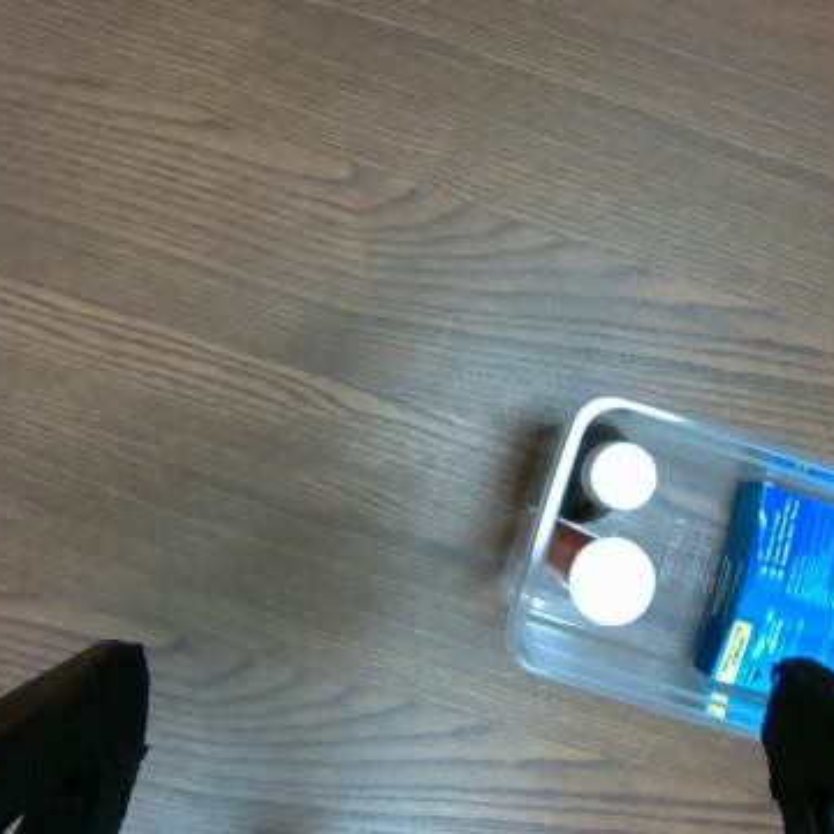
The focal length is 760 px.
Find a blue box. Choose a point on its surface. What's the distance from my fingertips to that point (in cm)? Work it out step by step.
Where the fingertips would meet: pixel (448, 686), depth ≈ 9.5 cm
Blue box: pixel (805, 564), depth ≈ 41.4 cm
Ahead = object depth - fingertip depth = 41.4 - 9.5 = 31.9 cm
Right of the fingertips ≈ 19.3 cm
Down from the fingertips ≈ 4.6 cm
Distance = √(ahead² + right² + down²) = √(31.9² + 19.3² + 4.6²) = 37.6 cm
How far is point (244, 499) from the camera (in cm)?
41.9
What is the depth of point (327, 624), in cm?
42.1
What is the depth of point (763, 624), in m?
0.410
